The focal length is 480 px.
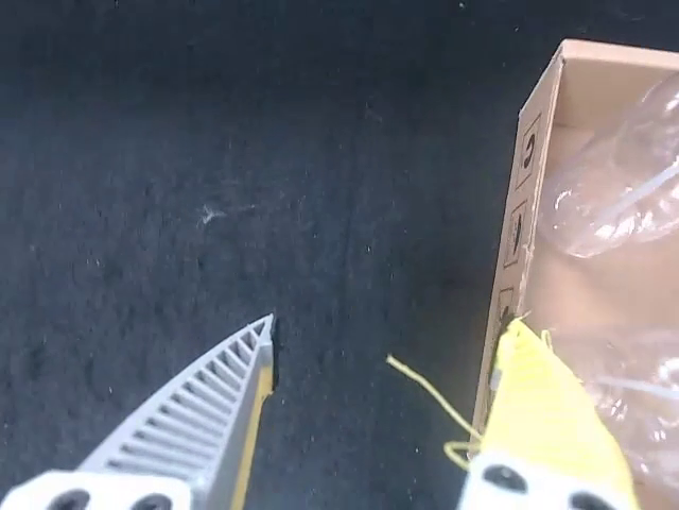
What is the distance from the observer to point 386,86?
20.9cm

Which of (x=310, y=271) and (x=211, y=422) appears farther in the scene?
(x=310, y=271)

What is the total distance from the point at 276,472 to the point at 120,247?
4.65 inches

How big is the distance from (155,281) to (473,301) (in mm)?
136

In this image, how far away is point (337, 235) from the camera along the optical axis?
205mm

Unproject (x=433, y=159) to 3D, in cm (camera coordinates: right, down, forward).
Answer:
(4.5, -3.8, 20.3)

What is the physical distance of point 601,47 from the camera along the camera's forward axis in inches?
6.34

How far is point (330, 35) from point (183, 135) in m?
0.079

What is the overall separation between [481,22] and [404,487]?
0.194 metres

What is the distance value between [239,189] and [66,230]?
0.082 metres

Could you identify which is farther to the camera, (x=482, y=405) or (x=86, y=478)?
(x=482, y=405)

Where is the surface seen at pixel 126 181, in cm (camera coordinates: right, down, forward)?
(-9.0, -3.1, 21.9)

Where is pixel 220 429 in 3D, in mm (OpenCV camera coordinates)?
(-20, 33, 89)

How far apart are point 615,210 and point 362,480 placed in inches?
5.78

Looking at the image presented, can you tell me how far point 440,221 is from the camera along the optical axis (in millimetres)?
200

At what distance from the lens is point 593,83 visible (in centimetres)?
17.1

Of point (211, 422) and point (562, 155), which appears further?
point (562, 155)

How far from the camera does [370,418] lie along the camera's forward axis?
19.5cm

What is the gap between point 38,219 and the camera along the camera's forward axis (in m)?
0.223

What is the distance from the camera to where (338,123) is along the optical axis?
21.0cm

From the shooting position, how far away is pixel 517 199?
0.182m
